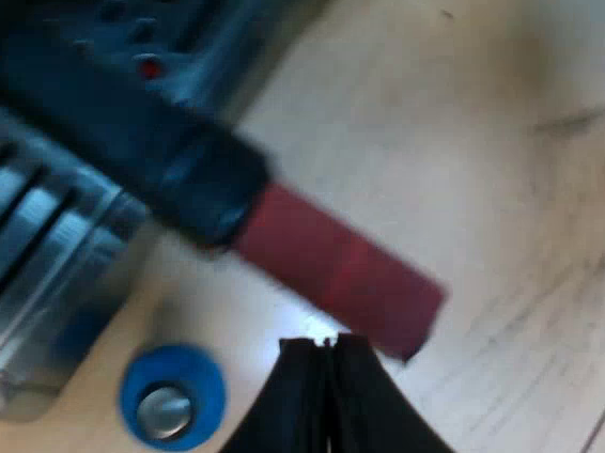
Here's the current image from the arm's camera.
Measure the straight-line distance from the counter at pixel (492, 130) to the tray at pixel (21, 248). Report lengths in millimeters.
It's about 247 millimeters.
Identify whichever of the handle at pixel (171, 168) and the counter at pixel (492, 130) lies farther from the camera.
The counter, by depth.
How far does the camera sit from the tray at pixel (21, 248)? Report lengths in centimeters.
It's roughly 26.3 centimeters from the lens.
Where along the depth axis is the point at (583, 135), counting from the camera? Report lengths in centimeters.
The point at (583, 135) sits about 36.9 centimeters away.
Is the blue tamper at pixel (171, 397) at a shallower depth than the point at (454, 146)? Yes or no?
Yes
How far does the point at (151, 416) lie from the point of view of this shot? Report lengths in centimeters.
Around 24.8 centimeters.
